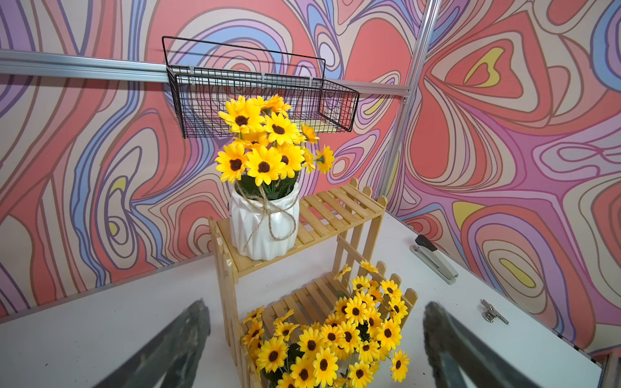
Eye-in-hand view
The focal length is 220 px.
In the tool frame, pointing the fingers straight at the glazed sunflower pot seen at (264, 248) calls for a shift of 2.3 inches to the left and 3.5 inches down.
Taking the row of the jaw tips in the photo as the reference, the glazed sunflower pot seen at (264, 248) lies above it.
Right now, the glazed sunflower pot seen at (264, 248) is 7.0 inches from the gripper tips.
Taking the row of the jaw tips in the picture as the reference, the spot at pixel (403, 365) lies below it.
